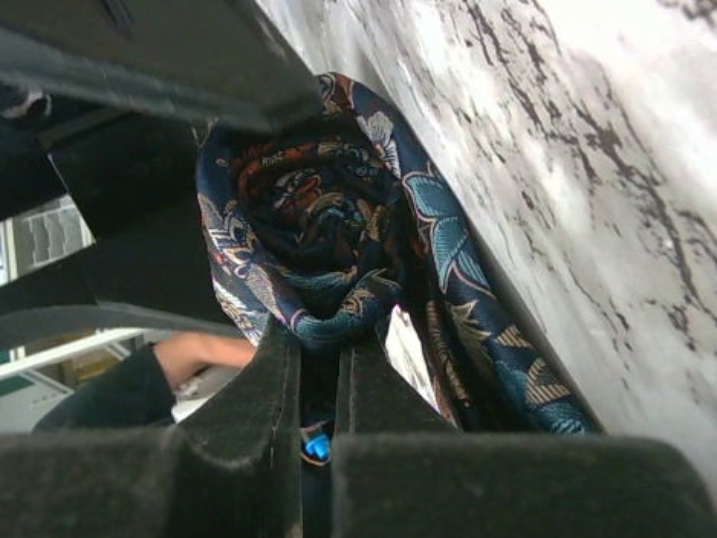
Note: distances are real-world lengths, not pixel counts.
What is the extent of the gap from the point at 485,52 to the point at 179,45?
65 millimetres

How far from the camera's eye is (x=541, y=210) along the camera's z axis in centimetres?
8.0

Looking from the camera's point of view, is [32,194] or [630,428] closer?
[630,428]

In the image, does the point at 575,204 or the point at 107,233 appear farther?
the point at 107,233

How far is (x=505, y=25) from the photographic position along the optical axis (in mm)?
72

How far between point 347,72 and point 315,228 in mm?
67

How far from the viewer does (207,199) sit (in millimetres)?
127

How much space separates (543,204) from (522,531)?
0.06m

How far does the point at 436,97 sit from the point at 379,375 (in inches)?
1.95

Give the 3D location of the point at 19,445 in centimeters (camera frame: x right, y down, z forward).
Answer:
(-1.9, 1.0, 3.5)

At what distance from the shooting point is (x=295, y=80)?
0.378 ft

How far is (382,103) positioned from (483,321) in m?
0.06

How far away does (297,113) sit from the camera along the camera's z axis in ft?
0.38

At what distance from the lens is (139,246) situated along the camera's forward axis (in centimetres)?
18.2

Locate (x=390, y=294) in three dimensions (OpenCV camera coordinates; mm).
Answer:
(6, 5, 121)

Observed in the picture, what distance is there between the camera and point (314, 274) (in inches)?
4.93

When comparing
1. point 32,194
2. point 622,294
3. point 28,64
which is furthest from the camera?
point 32,194

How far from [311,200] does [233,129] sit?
1.00 inches

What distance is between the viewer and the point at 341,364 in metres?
0.11

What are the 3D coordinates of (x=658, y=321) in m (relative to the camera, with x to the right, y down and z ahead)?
(0.031, 0.005, 0.062)

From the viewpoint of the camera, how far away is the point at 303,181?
0.14 meters

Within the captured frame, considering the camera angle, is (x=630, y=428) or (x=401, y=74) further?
(x=401, y=74)

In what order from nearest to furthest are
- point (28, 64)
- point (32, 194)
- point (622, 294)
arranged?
point (622, 294) < point (28, 64) < point (32, 194)
